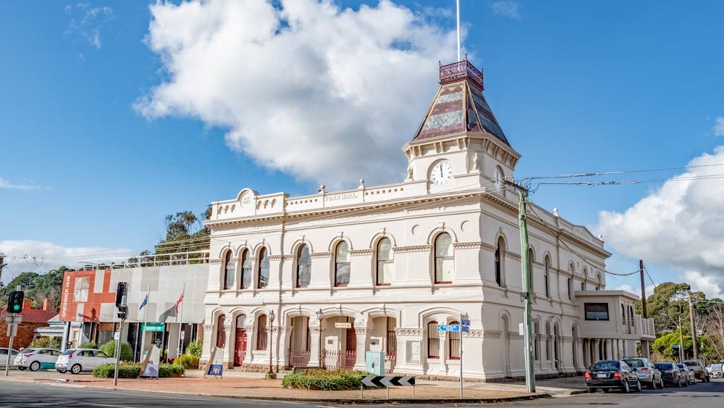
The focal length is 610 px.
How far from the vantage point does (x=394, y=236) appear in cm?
3078

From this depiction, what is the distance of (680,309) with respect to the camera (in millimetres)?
79688

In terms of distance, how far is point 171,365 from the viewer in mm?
30266

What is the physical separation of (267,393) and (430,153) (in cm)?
1554

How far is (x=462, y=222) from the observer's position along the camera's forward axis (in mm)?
28891

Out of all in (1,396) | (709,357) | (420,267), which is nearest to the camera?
(1,396)

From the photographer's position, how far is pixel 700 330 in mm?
79062

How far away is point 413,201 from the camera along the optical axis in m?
30.2

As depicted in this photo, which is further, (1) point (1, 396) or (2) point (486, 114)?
(2) point (486, 114)

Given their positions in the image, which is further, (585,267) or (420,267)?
(585,267)

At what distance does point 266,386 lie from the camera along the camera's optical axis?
24375 millimetres

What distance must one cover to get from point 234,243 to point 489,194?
15.9 meters

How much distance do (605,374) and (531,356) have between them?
13.2ft

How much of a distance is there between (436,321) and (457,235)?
416 centimetres

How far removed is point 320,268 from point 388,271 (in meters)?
4.02

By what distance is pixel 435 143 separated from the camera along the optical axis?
103ft

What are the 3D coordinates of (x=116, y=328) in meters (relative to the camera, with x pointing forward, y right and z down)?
(45.09, -18.07, 9.18)

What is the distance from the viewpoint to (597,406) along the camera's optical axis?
18328mm

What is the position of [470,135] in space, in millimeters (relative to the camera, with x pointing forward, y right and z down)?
(30859, 5499, -3435)

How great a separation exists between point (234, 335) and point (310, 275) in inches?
250

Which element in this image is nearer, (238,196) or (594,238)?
(238,196)

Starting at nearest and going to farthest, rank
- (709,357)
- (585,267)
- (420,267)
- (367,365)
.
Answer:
(367,365), (420,267), (585,267), (709,357)

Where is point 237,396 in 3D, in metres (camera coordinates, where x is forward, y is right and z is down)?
(20.48, -4.18, 6.43)
